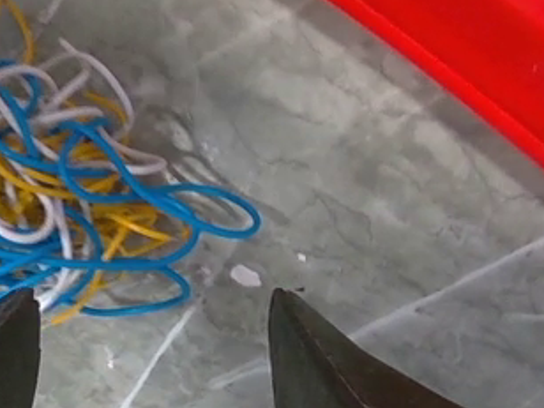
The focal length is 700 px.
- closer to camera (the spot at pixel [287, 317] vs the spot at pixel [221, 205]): the spot at pixel [287, 317]
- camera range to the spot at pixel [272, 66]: 0.173 m
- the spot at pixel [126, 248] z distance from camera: 0.182 m
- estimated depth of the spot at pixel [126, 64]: 0.179 m
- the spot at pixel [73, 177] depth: 0.170 m
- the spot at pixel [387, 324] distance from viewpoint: 0.177 m
